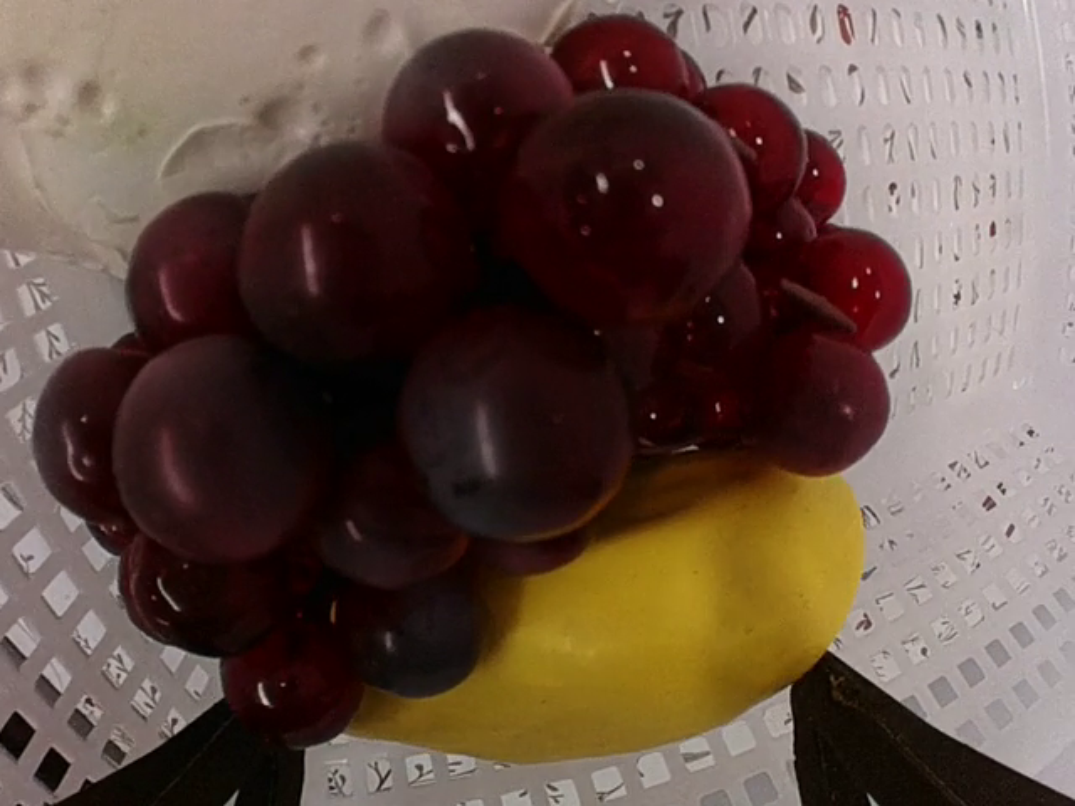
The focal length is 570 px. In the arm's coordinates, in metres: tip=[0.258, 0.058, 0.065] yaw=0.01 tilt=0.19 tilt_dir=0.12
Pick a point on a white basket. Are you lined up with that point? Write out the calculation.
White basket: pixel (946, 104)
Going straight down, the gripper lands at: (547, 691)
Error right in the picture: about 0.131 m
Error up in the picture: about 0.110 m
Picture right, in the arm's axes = (cos(yaw), sin(yaw)) = (cos(0.01), sin(0.01)) = (1.000, 0.010)
Picture up, in the arm's axes = (-sin(yaw), cos(yaw)) = (-0.010, 1.000)
Move = error right * picture right + error up * picture up = 0.131 * (1.000, 0.010) + 0.110 * (-0.010, 1.000) = (0.130, 0.111) m
Target = tip + move = (0.258, 0.058) + (0.130, 0.111) = (0.388, 0.169) m
Length of the move = sqrt(0.130^2 + 0.111^2) = 0.171 m
Lined up (within 0.02 m)? 0.171 >= 0.02, so no
